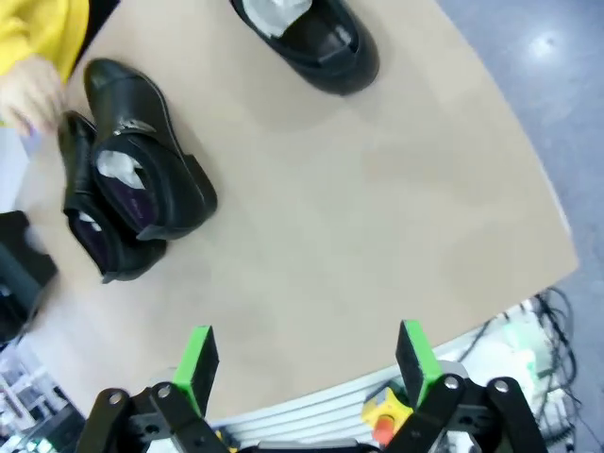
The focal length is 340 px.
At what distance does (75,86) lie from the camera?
405mm

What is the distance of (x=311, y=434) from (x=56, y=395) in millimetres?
3914

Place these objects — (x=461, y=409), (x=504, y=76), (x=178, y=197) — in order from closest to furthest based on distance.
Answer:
(x=461, y=409), (x=178, y=197), (x=504, y=76)

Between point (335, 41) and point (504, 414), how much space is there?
0.29 m

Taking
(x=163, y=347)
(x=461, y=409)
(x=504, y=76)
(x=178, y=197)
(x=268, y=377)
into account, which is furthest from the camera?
(x=504, y=76)

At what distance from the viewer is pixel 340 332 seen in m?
0.40

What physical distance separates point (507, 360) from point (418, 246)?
0.942 feet

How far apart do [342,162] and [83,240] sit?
0.33 m

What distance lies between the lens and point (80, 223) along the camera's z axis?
0.37 m

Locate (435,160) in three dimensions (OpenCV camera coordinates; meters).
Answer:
(0.129, -0.069, 0.308)

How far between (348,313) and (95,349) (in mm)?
551

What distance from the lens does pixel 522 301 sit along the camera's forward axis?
322mm

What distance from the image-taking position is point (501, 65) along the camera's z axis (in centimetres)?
94.1

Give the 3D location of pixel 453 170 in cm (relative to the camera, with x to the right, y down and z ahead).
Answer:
(14.7, -6.1, 30.6)

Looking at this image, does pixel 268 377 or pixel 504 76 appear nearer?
pixel 268 377

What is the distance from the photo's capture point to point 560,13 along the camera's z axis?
2.583 feet

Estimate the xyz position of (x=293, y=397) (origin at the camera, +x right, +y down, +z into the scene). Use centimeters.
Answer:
(-1.2, 24.3, 46.6)

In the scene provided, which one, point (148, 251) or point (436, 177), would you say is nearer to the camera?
point (436, 177)

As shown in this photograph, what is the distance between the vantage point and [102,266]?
37.4 centimetres

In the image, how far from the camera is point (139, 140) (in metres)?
0.31

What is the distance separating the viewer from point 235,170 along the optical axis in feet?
1.22

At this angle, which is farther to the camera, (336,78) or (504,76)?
(504,76)

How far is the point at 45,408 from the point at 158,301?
4.52 m
